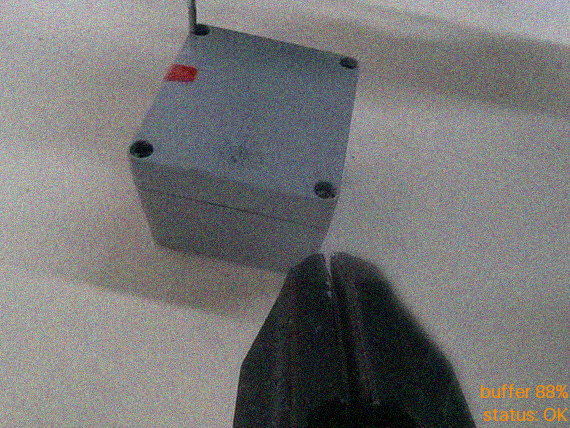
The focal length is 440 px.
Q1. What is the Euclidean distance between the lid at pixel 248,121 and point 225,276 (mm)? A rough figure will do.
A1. 65mm.

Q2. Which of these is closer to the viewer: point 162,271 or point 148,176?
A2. Point 148,176.

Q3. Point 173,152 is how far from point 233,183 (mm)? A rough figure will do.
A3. 23mm.

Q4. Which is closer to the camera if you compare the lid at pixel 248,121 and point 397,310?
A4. Point 397,310.

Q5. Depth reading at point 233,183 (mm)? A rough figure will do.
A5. 145mm.

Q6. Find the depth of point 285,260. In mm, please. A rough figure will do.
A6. 178mm.

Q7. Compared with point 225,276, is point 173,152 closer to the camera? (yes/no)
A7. Yes.

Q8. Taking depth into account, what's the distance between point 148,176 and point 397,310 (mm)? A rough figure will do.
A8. 106mm.

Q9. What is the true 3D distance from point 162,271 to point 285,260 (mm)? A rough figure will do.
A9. 51mm.

